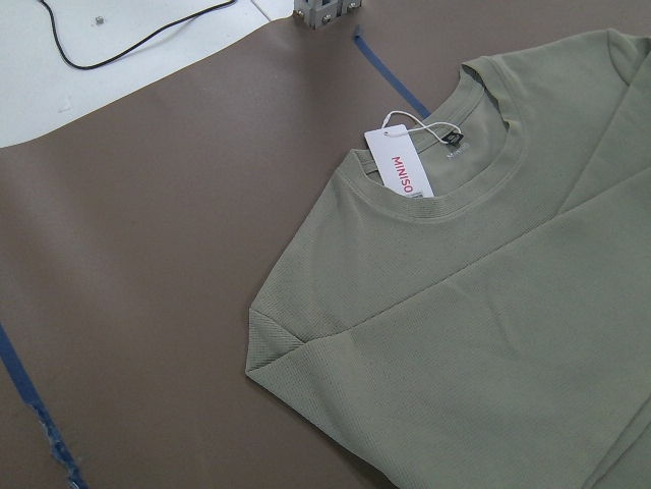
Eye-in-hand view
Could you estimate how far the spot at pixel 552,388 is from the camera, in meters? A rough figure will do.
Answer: 0.36 meters or so.
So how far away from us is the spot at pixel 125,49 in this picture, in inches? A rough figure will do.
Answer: It's roughly 23 inches from the lens.
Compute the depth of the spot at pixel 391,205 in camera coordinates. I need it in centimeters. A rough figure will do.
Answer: Roughly 41 centimeters from the viewpoint.
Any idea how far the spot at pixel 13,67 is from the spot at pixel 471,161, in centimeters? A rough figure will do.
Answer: Approximately 54 centimeters.
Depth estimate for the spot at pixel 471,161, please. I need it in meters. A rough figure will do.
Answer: About 0.44 meters from the camera.
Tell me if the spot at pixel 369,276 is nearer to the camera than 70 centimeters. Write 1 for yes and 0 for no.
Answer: 1
